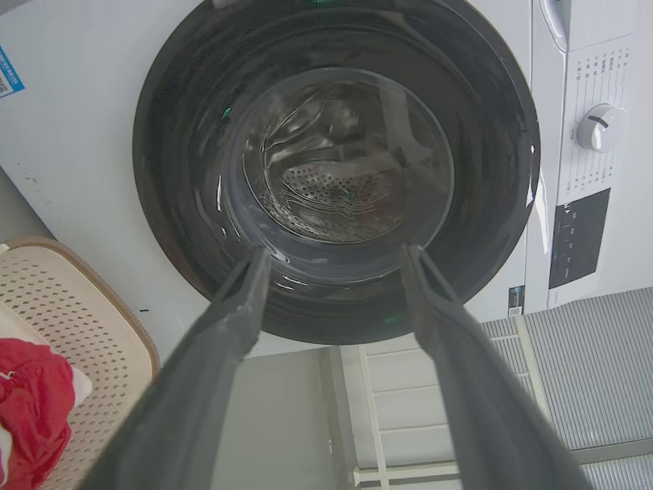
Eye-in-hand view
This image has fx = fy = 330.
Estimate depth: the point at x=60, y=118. 433 mm
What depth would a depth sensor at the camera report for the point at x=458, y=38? 322 mm
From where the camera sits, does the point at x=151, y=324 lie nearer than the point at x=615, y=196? no
